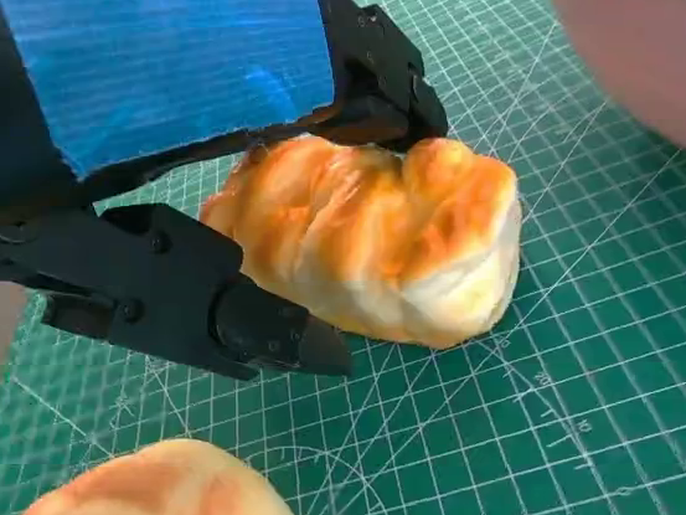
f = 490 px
> how far away is pixel [338, 488] from the camera in this shot
Seen from the camera, pixel [338, 488] lies at a depth of 13.7 cm.
> What distance is pixel [515, 111] from the camera at?
The distance from the camera to pixel [515, 111] comes out to 20.4 cm.
> Let me know whether pixel [493, 402] is farther from the camera than 9 cm.
yes
> What's the as-the-crow-flies distance from pixel [493, 402] to pixel [377, 454]?
In the real scene, pixel [493, 402] and pixel [377, 454] are separated by 3.6 cm, point to point.
> How far does pixel [117, 489] lie from the point of view of this shot?
Pixel [117, 489] appears at a camera distance of 10.5 cm.
> I'd like to know the distance between pixel [515, 111] and pixel [293, 403].
In the real scene, pixel [515, 111] and pixel [293, 403] are separated by 14.8 cm, point to point.
